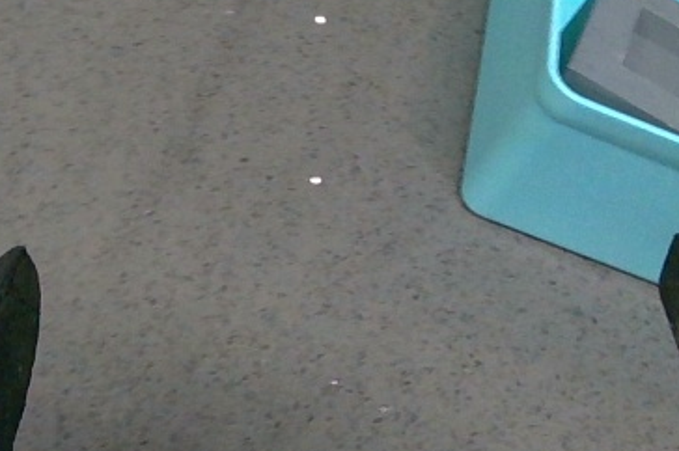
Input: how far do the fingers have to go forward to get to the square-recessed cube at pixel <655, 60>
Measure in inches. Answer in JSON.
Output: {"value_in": 9.6}
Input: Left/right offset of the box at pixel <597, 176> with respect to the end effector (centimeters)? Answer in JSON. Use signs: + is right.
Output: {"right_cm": 12.5}
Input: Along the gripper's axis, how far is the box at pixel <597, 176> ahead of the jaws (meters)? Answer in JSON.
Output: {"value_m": 0.177}
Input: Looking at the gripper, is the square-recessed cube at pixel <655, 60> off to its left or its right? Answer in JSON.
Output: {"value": "right"}
